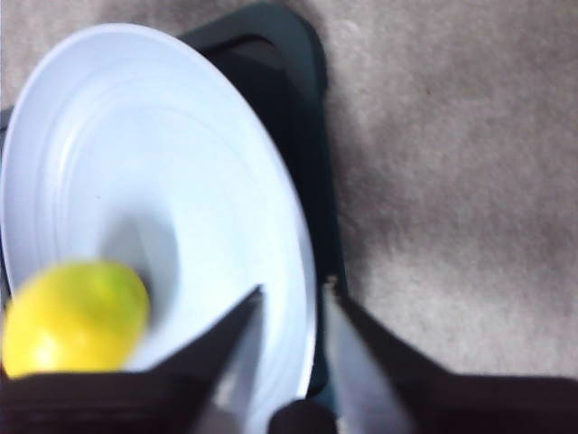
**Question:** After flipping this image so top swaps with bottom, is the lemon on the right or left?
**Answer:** left

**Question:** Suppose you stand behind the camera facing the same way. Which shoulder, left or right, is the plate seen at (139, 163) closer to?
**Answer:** left

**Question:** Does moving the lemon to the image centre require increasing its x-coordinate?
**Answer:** yes

